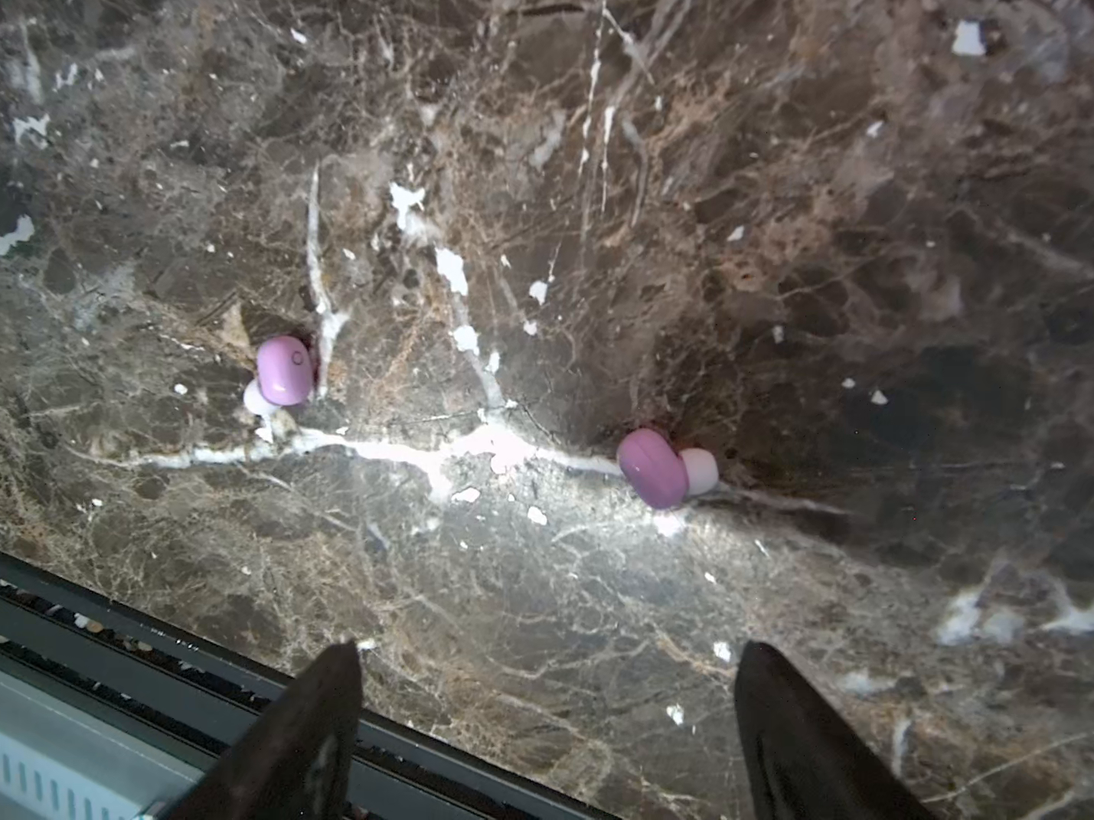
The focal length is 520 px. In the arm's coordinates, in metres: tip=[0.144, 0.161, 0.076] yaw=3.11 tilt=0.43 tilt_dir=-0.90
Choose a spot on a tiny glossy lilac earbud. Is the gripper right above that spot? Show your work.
Tiny glossy lilac earbud: at (287, 377)
Going straight down, the gripper lands at: (602, 519)
Gap right in the picture: about -0.101 m
Gap up in the picture: about 0.040 m
Picture right, in the arm's axes = (cos(yaw), sin(yaw)) = (cos(3.11), sin(3.11)) = (-1.000, 0.032)
Picture up, in the arm's axes = (-sin(yaw), cos(yaw)) = (-0.032, -1.000)
Move = gap right * picture right + gap up * picture up = -0.101 * (-1.000, 0.032) + 0.040 * (-0.032, -1.000) = (0.100, -0.043) m
Target = tip + move = (0.144, 0.161) + (0.100, -0.043) = (0.244, 0.118) m
Length of the move = sqrt(0.100^2 + (-0.043)^2) = 0.109 m
Lined up (within 0.02 m)? 0.109 >= 0.02, so no
